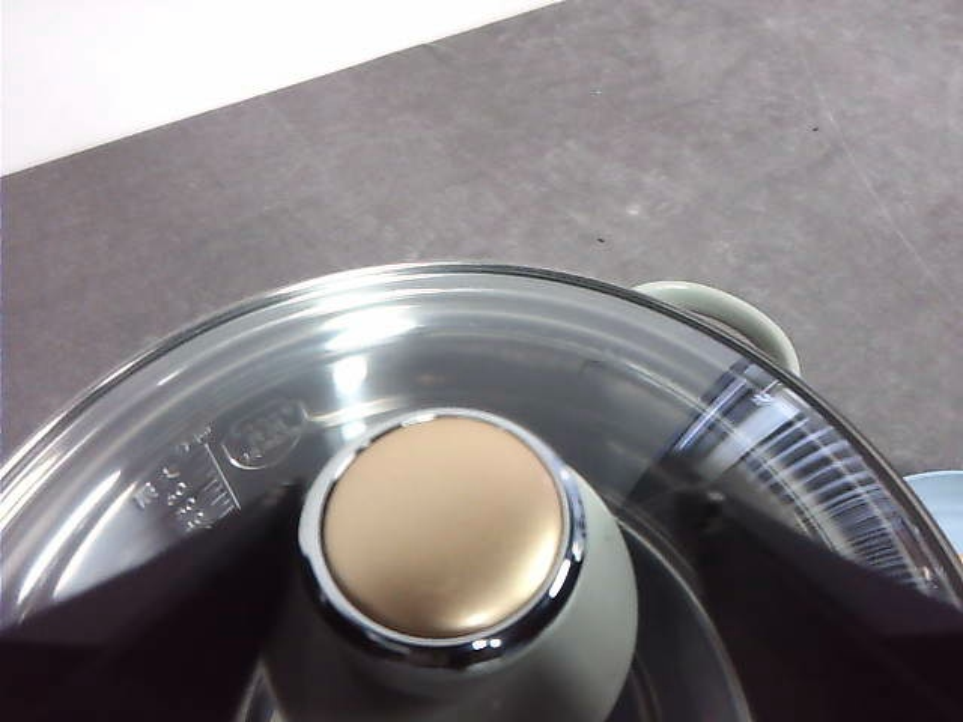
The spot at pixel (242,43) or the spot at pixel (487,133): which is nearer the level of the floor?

the spot at pixel (487,133)

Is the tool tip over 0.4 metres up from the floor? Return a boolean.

false

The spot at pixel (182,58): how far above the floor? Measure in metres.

0.041 metres

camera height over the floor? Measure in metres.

0.293 metres

